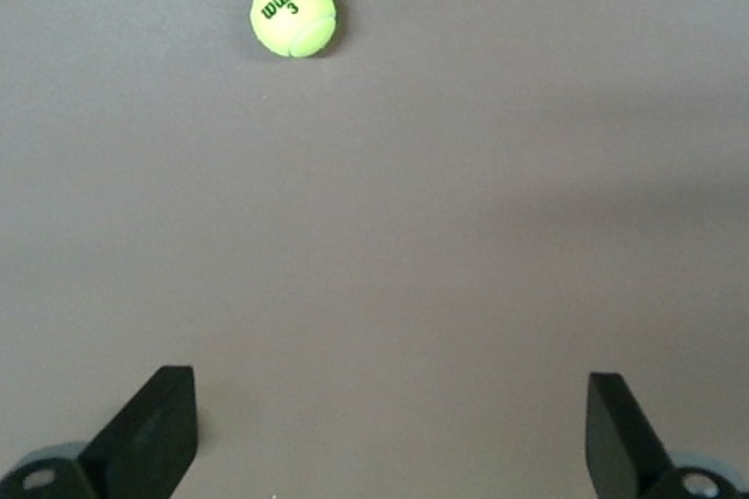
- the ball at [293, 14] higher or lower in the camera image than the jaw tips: higher
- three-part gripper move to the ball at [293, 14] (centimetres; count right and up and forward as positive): (-10.2, +14.4, +37.8)
